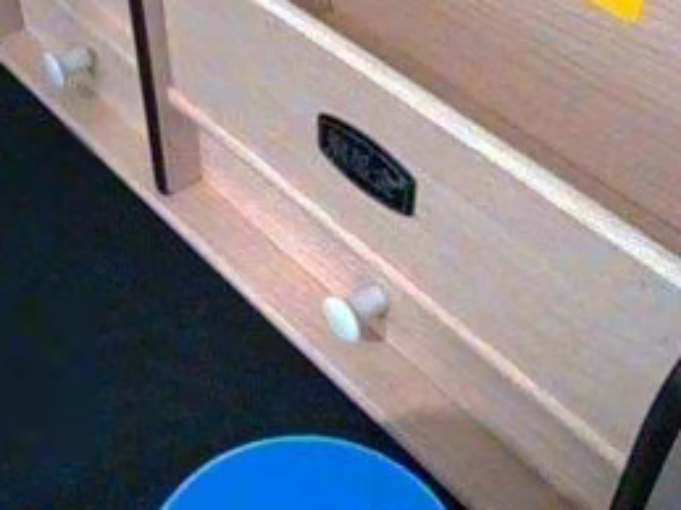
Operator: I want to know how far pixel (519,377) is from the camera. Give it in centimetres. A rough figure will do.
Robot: 21
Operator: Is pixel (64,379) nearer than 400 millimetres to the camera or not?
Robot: yes
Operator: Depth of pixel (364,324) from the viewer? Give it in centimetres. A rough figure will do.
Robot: 25
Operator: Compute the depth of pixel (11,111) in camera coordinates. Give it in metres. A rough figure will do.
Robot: 0.34
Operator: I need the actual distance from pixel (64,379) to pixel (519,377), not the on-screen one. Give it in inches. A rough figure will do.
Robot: 5
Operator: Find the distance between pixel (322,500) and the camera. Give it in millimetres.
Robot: 152
